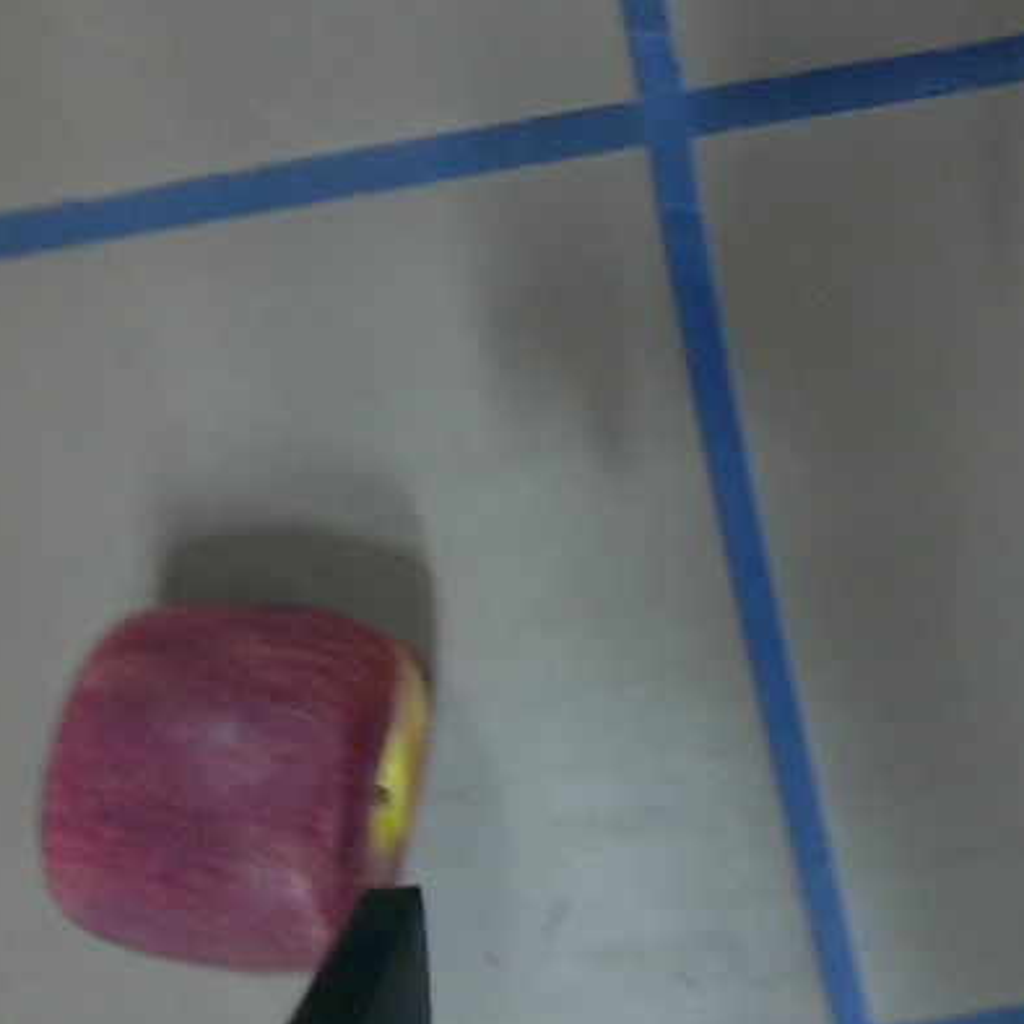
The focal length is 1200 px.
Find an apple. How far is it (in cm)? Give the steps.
Pixel: (232, 778)
Edge pixels: (54, 746), (408, 817)
Span in pixels = √((408 − 54)² + (817 − 746)²) = 361 px
Physical span ≈ 7.3 cm
Depth = focal length × physical span ÷ span in pixels = 1200 × 7.3 ÷ 361 = 24.3 cm
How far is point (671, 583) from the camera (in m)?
0.29
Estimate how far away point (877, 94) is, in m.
0.27
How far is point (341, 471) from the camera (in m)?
0.28
